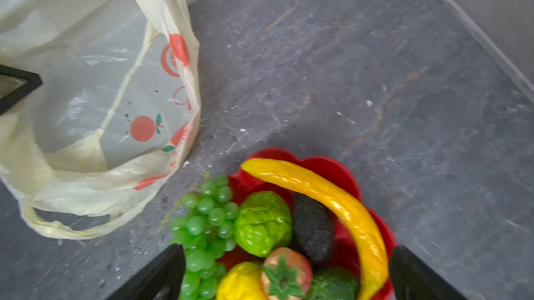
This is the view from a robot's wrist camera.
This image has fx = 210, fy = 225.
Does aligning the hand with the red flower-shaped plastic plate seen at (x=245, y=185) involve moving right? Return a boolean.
False
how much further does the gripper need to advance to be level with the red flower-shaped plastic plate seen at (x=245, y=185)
0.172 meters.
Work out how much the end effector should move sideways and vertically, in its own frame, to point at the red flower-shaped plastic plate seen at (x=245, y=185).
Left by 0.056 meters / down by 0.105 meters.
